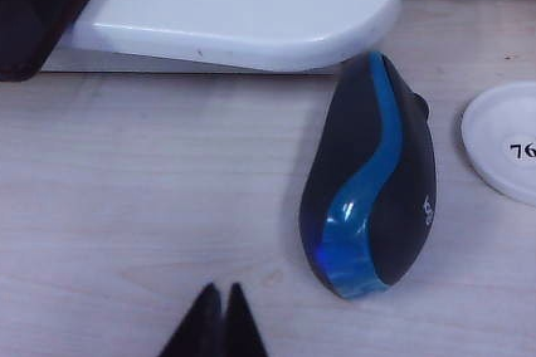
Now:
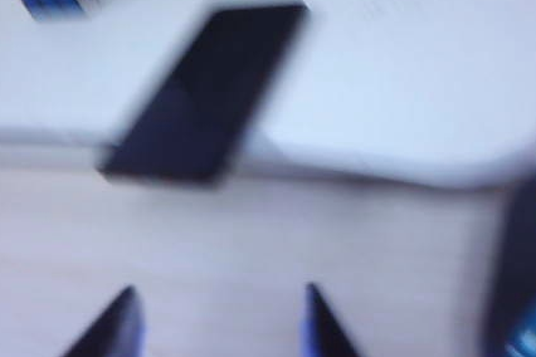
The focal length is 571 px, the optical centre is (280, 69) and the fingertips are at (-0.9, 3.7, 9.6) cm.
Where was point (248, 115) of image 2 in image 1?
[74, 2]
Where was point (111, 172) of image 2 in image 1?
out of view
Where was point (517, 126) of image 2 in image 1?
[355, 13]
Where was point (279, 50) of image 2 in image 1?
out of view
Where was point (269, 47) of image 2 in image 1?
out of view
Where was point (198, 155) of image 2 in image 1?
[14, 44]
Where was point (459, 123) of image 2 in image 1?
[299, 10]
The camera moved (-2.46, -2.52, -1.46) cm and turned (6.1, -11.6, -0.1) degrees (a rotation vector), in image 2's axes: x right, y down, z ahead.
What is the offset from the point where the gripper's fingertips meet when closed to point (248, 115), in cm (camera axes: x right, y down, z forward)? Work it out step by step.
Same point in image 1: (74, 2)
Lens distortion: small
With the camera's turn undone = (74, 2) rotated by (-6.1, 11.6, 0.1) degrees = (198, 65)
Shift in x = 198 - 248 = -50 px
Pixels from centre = 198 - 280 = -82 px
Depth = (focal length · move right - pixels from centre · move ahead) / shift = (571 · (-2.46) - (-82) · (-1.46)) / (-50) = (-1404.66 - 119.72) / (-50) = -1524.38 / (-50) = 30.5 cm
Right of the camera = (x - centre x) · depth / focal length = (248 - 280) · 30.5 / 571 = -1.7 cm
Down from the camera = (y - centre y) · depth / focal length = (115 - 69) · 30.5 / 571 = 2.5 cm
From the fingertips = (right, down, depth) - fingertips = (-1.7, 2.5, 30.5) - (-0.9, 3.7, 9.6) = (-0.8, -1.2, 20.9) cm
Between the fingers? no
